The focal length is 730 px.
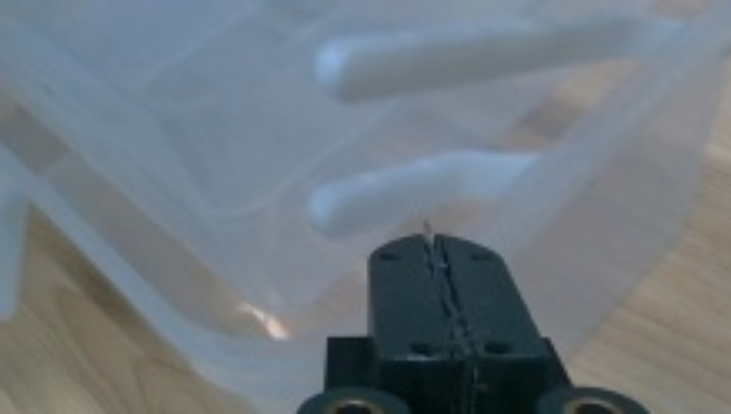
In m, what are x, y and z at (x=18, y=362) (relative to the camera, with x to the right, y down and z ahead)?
(-0.130, 0.058, 0.269)

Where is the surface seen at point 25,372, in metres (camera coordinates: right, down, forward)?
(-0.126, 0.061, 0.265)

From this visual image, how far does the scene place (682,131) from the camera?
21.1 cm

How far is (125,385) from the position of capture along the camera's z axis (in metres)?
0.25

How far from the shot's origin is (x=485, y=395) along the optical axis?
0.08 metres

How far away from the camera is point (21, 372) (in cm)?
26.5

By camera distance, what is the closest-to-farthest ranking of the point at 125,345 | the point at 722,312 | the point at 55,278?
1. the point at 722,312
2. the point at 125,345
3. the point at 55,278

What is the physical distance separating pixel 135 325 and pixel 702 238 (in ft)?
0.68

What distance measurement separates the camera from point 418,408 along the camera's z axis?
0.269 feet

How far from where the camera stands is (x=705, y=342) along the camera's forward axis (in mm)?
225

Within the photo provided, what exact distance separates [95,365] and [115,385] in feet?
0.04

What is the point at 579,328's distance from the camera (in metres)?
0.23

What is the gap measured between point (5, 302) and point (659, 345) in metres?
0.20

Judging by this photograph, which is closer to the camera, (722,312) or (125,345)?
(722,312)

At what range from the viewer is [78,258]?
0.986ft

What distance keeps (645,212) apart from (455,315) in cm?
14.8
